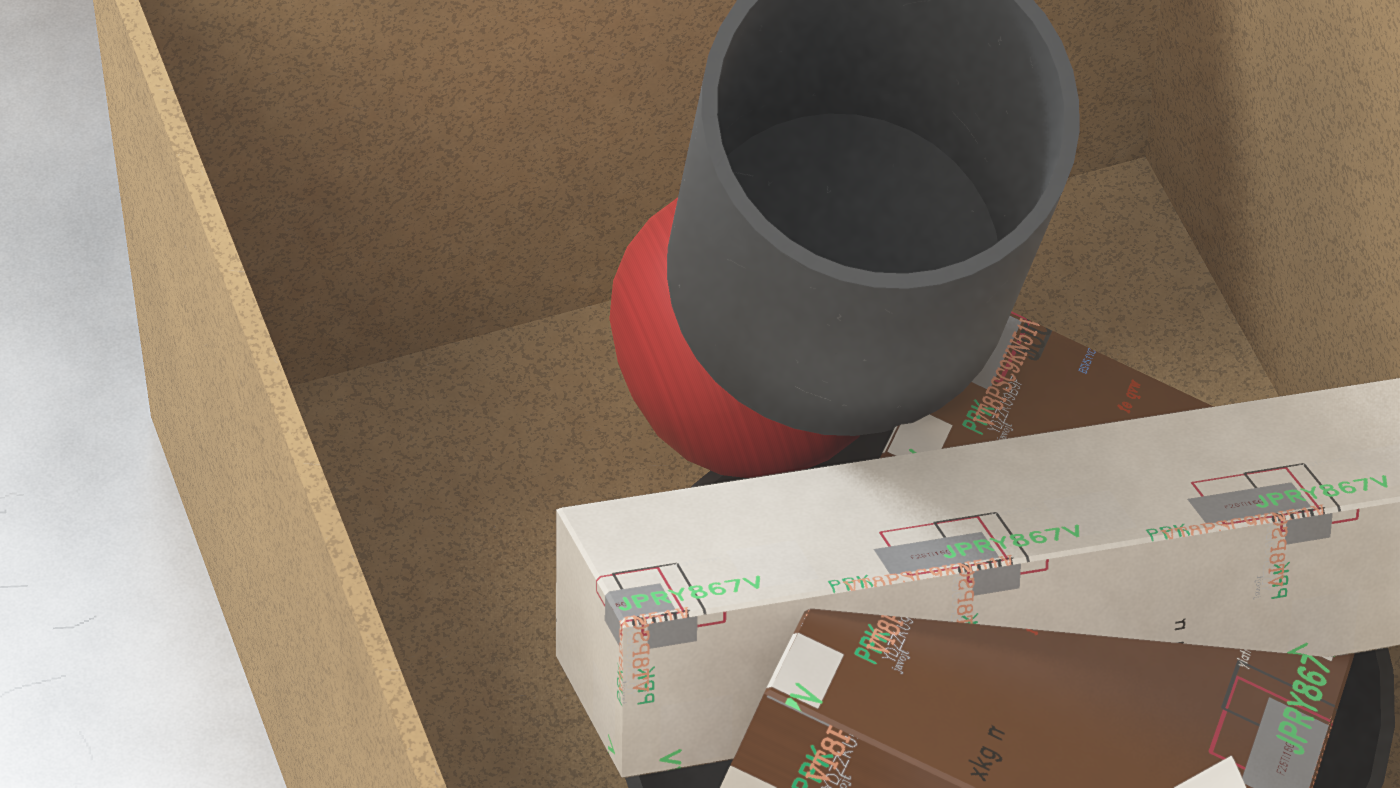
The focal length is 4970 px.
1. More than 200 centimetres between the camera and the surface at (618, 510)? (yes/no)
No
2. Given the surface at (902, 318) and the surface at (364, 389), return the one farther from the camera.
The surface at (364, 389)
3. Along the viewing direction, how far away is the surface at (138, 106)?
Approximately 105.0 centimetres
4. How much distance lies between the surface at (618, 510) and the surface at (964, 538), point to point?
Approximately 6.9 centimetres
